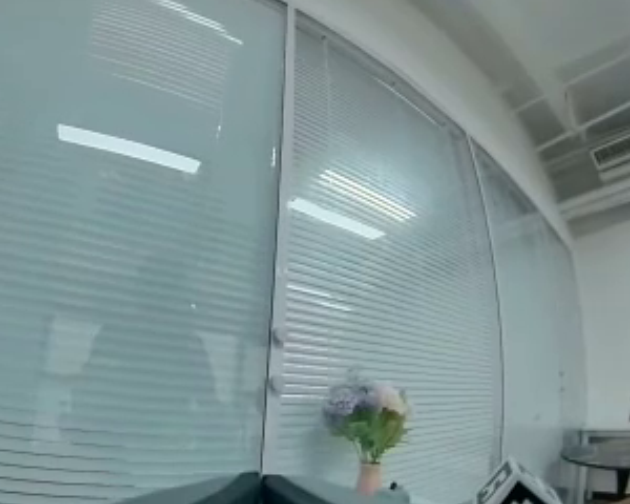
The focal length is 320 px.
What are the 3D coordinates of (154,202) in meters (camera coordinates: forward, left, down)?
(0.570, 0.305, -0.105)

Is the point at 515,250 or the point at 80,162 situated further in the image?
the point at 515,250

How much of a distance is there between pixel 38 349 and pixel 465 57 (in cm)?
304.3

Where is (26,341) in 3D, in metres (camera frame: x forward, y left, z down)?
(0.360, 0.451, 0.122)

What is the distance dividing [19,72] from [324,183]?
2.505 ft

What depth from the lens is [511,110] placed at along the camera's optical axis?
2.73m

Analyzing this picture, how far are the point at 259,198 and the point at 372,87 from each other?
821mm

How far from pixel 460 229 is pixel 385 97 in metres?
0.60

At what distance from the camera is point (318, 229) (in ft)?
2.61

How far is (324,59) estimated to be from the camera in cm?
110.6

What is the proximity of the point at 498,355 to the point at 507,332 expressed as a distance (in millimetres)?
149

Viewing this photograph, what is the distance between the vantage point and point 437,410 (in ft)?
2.89

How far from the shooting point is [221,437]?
494mm

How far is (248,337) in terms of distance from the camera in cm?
59.5

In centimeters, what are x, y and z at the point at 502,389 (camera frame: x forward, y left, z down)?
(118.2, -81.1, 53.8)

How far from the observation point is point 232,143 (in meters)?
0.73

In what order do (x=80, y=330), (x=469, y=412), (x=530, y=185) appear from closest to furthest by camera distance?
(x=80, y=330) < (x=469, y=412) < (x=530, y=185)

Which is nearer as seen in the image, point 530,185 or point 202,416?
point 202,416

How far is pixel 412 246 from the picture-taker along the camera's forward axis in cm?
102.7

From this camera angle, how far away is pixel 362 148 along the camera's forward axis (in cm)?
103.2

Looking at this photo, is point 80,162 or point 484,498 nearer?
point 484,498

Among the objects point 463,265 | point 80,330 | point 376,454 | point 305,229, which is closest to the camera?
point 80,330

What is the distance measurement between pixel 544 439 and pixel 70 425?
7.023ft
